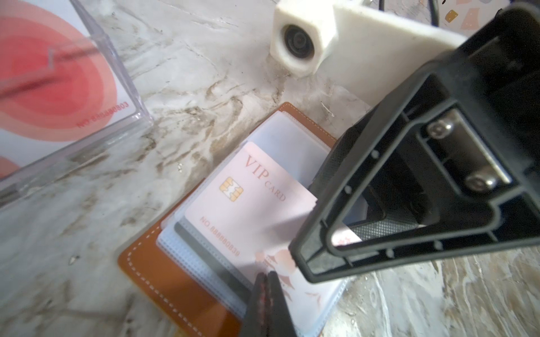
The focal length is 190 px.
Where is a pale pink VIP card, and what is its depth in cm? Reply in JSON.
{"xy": [250, 211], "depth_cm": 9.9}
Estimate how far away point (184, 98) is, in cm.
14.5
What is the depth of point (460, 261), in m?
0.155
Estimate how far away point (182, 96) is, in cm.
14.5
